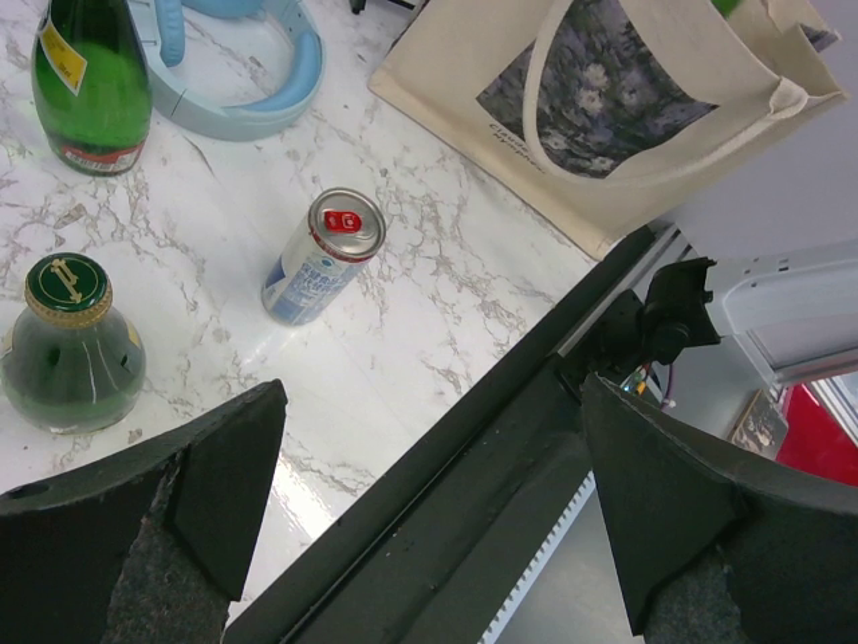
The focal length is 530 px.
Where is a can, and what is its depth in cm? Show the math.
Position in the image: (341, 235)
Endpoints: (295, 234), (347, 282)
Size in the image = √((347 - 295)² + (282 - 234)²) = 71 px
Physical size ≈ 4.7 cm
Depth = focal length · physical size / size in the image = 530 · 4.7 / 71 = 35.1 cm
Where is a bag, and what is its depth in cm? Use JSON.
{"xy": [606, 108], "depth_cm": 47.4}
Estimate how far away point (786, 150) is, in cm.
67.7
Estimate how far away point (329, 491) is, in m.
0.408
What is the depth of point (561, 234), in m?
0.666
